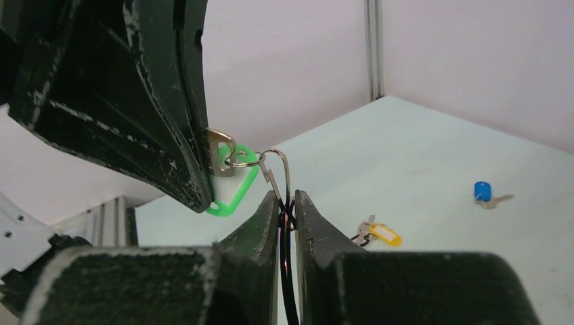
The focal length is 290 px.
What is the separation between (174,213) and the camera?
0.572 metres

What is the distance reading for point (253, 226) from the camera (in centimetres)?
9.6

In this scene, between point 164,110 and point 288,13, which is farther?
point 288,13

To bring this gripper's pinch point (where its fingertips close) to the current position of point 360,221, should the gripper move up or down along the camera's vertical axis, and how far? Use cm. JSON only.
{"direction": "down", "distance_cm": 7.4}

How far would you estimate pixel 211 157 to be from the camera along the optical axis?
13.6 cm

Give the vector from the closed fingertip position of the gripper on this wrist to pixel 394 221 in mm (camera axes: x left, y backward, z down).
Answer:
(-163, -300, 72)

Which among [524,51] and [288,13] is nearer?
[524,51]

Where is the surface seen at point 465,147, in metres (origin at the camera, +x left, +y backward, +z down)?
(-0.342, -0.561, -0.030)

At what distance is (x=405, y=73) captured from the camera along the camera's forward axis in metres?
0.748

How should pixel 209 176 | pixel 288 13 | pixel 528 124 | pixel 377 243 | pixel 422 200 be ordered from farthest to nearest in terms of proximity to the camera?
pixel 288 13
pixel 528 124
pixel 422 200
pixel 377 243
pixel 209 176

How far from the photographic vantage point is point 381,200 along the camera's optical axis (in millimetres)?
491

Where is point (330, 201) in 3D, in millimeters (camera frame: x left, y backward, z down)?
(-73, -513, 66)

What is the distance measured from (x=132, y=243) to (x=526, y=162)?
72.0 centimetres

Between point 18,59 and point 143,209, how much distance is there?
556 mm

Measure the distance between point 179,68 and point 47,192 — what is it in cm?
66.7

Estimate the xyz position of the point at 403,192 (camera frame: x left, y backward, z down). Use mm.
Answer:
(-196, -496, 50)

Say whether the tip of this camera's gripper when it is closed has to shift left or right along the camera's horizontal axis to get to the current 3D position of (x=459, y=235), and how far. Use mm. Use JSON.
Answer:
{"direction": "right", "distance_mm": 239}

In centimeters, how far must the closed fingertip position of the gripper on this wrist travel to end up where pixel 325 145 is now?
52.4

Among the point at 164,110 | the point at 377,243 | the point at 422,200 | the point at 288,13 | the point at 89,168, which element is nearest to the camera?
the point at 164,110

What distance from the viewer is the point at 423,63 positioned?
687 mm

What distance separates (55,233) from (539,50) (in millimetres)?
748

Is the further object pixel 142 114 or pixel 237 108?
pixel 237 108

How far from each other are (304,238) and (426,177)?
1.618ft

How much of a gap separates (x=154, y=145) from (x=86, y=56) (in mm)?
40

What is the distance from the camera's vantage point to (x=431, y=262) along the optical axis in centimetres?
3.4

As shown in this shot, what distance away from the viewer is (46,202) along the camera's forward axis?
1.965 ft

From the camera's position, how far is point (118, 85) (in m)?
0.107
